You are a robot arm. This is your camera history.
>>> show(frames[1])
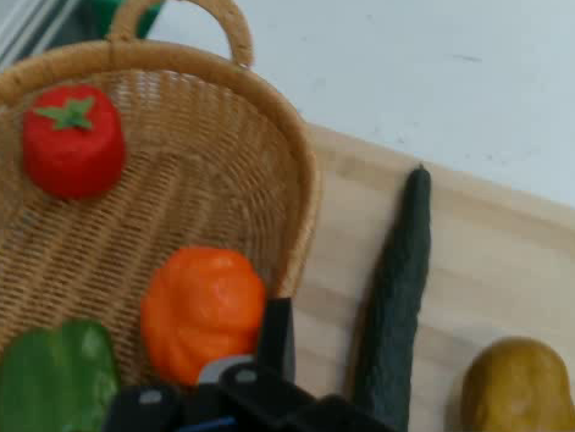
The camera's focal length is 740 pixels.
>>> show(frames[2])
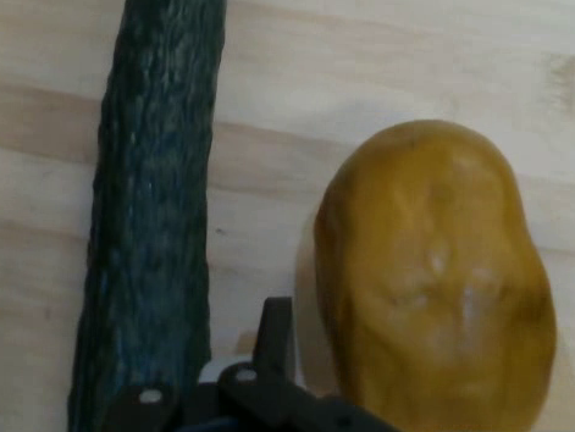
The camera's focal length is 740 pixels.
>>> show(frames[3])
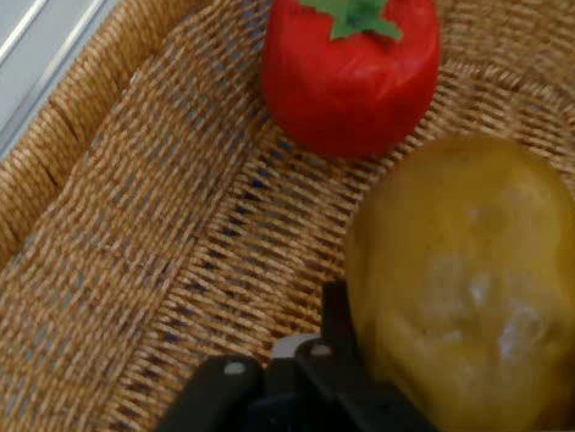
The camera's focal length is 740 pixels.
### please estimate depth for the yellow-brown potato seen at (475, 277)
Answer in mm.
140mm

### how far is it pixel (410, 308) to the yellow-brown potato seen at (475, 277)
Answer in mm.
14mm

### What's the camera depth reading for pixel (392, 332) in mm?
144mm

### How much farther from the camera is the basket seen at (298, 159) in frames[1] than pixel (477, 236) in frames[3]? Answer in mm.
350mm

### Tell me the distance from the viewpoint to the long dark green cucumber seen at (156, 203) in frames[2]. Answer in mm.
209mm

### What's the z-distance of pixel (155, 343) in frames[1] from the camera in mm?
429mm

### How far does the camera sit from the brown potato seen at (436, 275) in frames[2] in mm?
179mm

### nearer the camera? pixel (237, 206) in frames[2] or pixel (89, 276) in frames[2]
Pixel (89, 276) in frames[2]

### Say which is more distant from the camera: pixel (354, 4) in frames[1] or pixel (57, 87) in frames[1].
Pixel (354, 4) in frames[1]

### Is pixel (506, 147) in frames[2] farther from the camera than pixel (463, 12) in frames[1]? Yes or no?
No

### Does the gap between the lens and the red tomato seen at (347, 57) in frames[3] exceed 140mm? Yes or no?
Yes

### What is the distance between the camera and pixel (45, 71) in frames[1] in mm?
537mm

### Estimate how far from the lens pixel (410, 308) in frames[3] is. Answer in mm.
143mm

